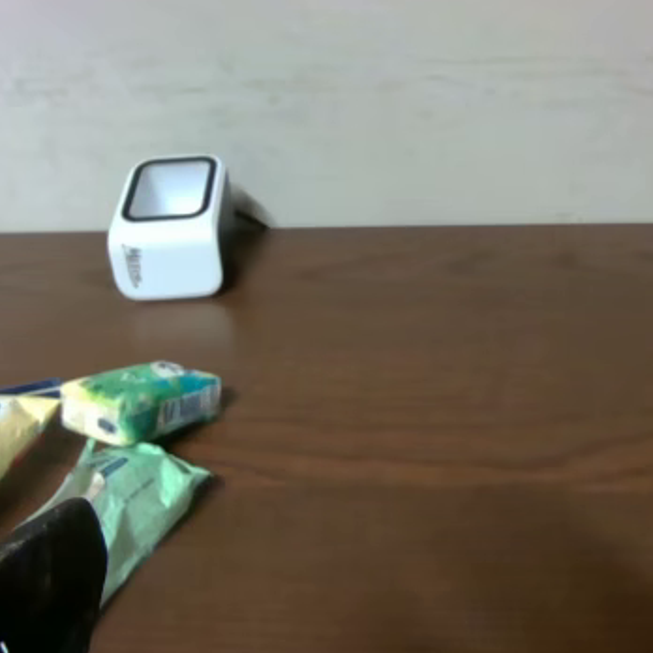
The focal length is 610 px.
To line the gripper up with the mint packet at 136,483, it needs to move 5.0 inches left.
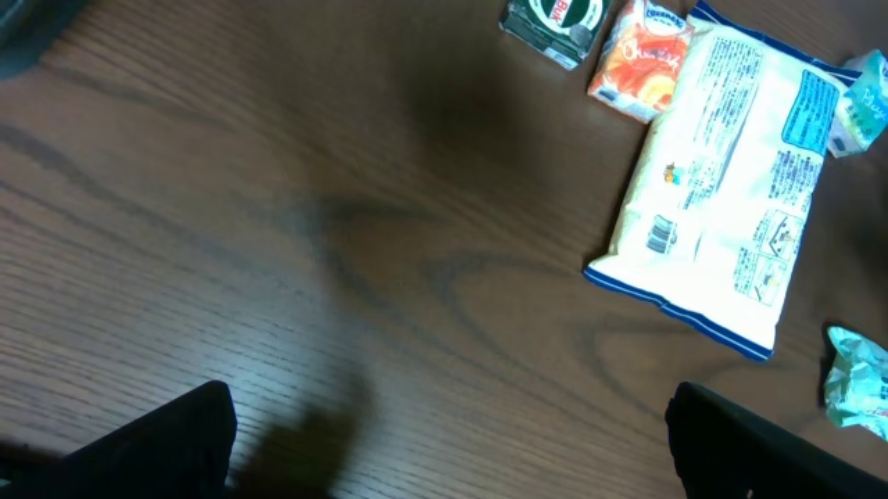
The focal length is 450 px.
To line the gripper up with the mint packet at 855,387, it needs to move 12.4 inches right.
